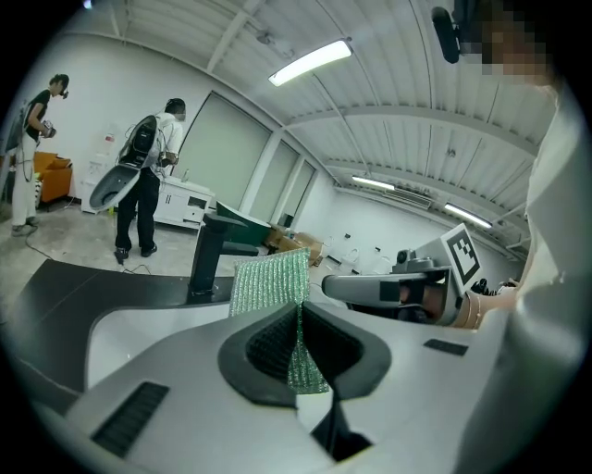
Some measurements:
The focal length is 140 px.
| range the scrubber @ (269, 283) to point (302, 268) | 0.03 m |
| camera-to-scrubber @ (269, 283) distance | 0.12 m |
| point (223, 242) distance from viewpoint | 0.26 m |
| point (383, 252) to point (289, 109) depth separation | 1.44 m |
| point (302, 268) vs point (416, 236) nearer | Point (302, 268) |
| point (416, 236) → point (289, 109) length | 4.30 m |
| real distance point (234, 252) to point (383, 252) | 4.26 m |
